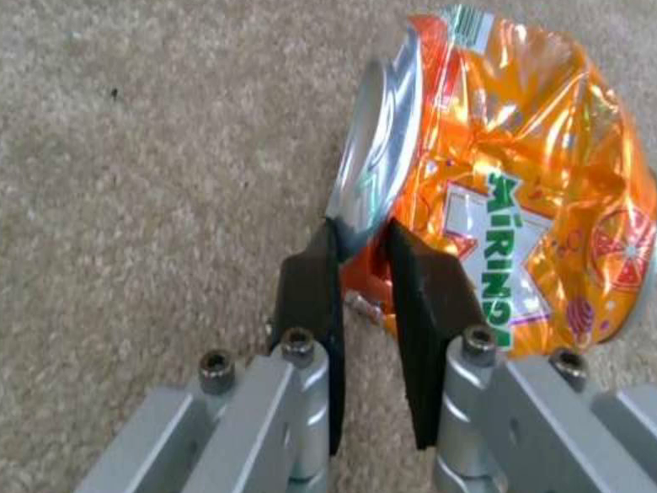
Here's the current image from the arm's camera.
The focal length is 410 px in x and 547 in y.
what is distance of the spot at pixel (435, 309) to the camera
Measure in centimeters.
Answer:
9.2 cm
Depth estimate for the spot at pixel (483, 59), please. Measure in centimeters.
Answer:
13.8 cm
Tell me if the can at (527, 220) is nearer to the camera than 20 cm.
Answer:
yes
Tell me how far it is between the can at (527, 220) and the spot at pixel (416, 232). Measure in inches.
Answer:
1.4 in
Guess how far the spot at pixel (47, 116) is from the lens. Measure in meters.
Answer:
0.151 m
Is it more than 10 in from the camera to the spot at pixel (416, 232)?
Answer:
no
